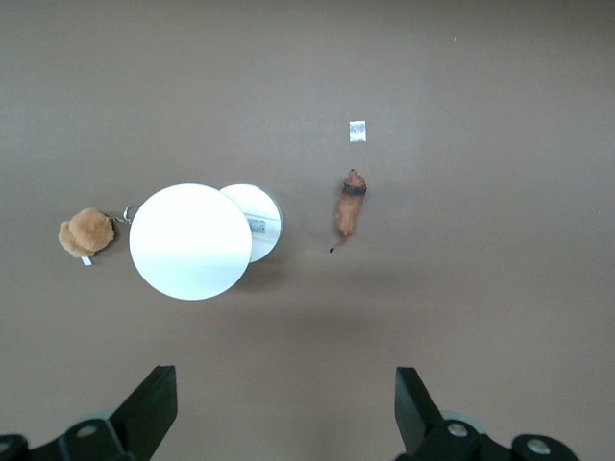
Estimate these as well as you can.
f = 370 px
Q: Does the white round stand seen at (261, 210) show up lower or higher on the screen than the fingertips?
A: higher
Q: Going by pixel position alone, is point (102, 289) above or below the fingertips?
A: above
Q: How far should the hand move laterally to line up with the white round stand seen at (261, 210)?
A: left 6.2 centimeters
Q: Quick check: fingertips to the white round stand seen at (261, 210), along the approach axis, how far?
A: 39.1 centimeters
